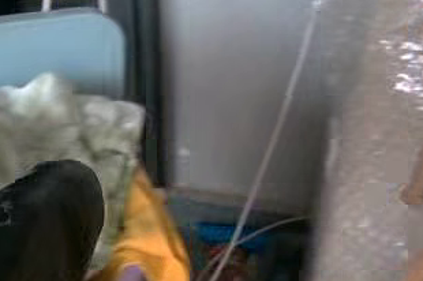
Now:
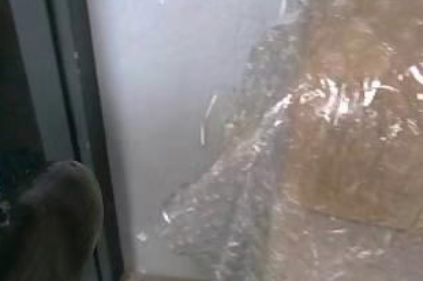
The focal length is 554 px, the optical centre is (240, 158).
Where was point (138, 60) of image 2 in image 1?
out of view
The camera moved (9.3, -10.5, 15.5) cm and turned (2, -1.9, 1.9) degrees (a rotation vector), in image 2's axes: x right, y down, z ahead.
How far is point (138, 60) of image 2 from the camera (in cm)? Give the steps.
Match in image 1: out of view, so can't triangulate
Depth by eye: about 78.0 cm
